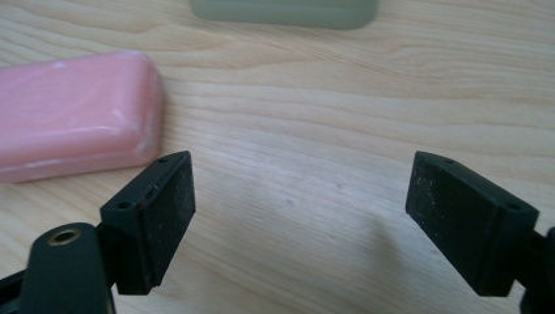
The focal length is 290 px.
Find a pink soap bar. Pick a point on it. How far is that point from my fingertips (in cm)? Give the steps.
Where the fingertips would meet: pixel (299, 173), depth ≈ 11.2 cm
Pink soap bar: pixel (81, 102), depth ≈ 11.9 cm
Ahead = object depth - fingertip depth = 11.9 - 11.2 = 0.7 cm
Right of the fingertips ≈ -9.1 cm
Down from the fingertips ≈ -2.9 cm
Distance = √(ahead² + right² + down²) = √(0.7² + (-9.1)² + (-2.9)²) = 9.6 cm
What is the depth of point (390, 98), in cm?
14.5
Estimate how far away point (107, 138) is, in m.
0.115
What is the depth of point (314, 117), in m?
0.141
